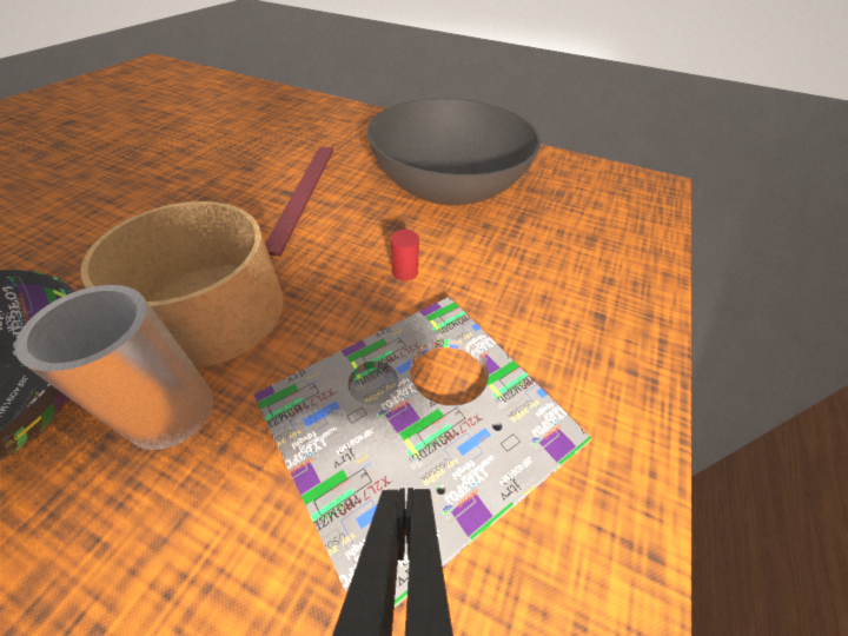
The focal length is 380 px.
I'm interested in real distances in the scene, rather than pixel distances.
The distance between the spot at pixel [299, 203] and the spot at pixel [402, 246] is 0.156 m.
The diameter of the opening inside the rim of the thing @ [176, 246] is 0.100 m.
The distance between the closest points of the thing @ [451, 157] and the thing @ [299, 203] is 0.074 m.
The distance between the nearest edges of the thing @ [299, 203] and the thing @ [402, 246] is 0.103 m.
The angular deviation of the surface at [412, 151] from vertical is 48°.
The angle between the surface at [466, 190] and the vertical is 23°.
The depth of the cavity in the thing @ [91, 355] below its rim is 0.085 m.
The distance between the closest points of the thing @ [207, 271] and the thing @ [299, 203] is 0.018 m.
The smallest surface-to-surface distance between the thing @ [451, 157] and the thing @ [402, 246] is 0.059 m.
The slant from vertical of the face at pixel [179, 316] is 0°.
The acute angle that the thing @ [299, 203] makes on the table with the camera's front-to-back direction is 2°.
